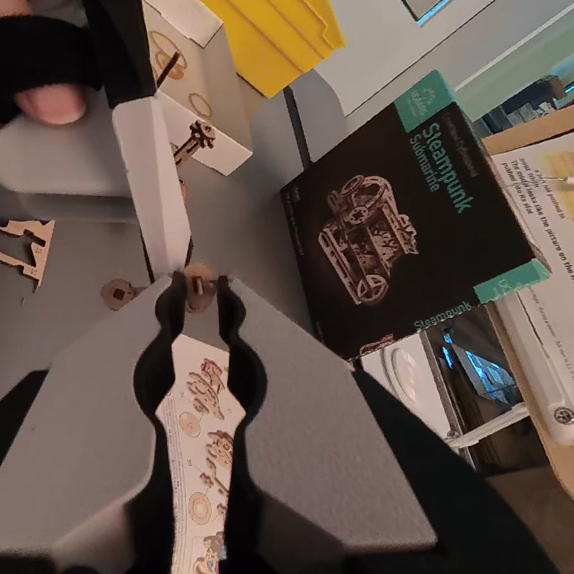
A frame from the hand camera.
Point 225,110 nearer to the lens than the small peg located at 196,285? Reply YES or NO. NO
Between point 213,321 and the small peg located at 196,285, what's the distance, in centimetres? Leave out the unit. 18.1
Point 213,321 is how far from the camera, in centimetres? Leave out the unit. 32.5
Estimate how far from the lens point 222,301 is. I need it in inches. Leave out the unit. 4.9
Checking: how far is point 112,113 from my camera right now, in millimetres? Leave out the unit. 152
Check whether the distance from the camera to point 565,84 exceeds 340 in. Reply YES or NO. NO
